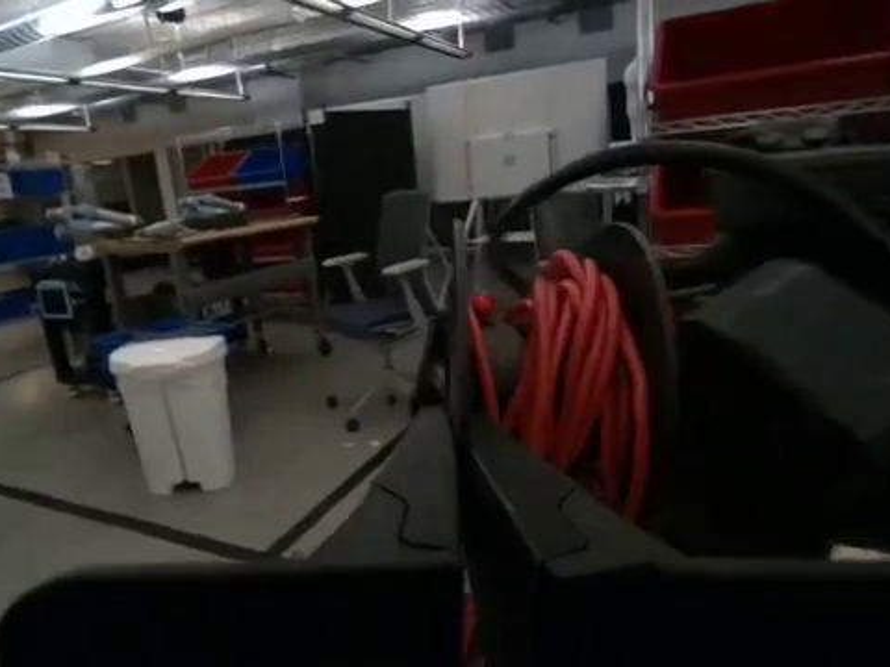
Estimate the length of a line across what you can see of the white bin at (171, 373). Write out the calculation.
Actual span ~ 38.4 cm
Edges: (129, 420), (227, 411)
Span in the image = sqrt((227 - 129)**2 + (420 - 411)**2) = 98 px
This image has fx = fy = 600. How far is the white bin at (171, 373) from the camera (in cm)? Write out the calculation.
Distance from the camera = focal length * actual span / span in the image = 600 * 38.4 / 98 = 235.1 cm
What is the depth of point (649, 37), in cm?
167.6
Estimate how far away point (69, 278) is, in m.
3.473
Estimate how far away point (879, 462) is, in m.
0.121
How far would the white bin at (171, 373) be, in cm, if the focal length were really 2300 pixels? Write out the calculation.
Distance from the camera = focal length * actual span / span in the image = 2300 * 38.4 / 98 = 901.2 cm
